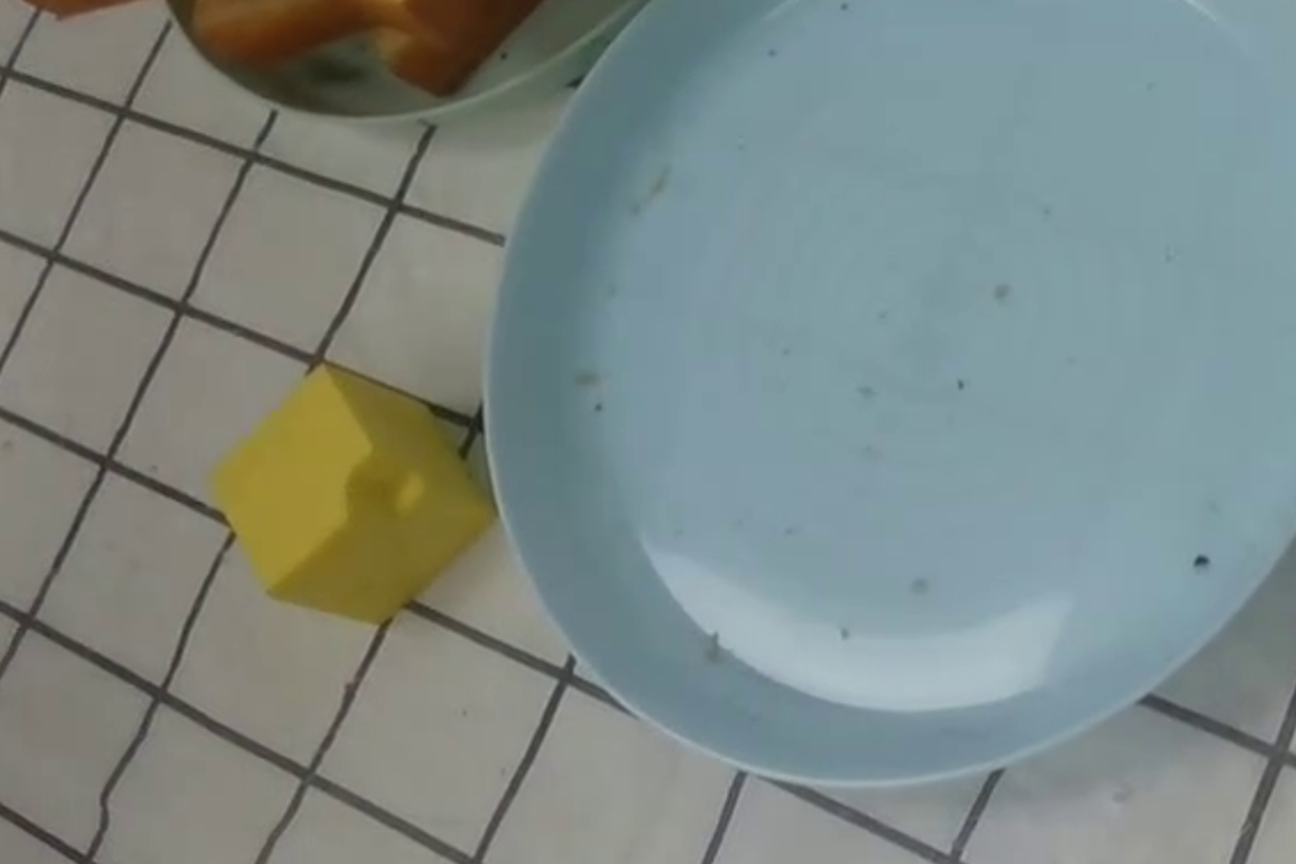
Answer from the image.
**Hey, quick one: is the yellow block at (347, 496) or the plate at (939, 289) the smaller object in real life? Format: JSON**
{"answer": "yellow block"}

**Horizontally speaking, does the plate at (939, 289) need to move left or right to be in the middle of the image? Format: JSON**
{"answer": "left"}

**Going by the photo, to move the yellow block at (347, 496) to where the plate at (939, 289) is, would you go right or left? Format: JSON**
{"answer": "right"}

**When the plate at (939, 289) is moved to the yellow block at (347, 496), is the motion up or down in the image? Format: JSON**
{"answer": "down"}

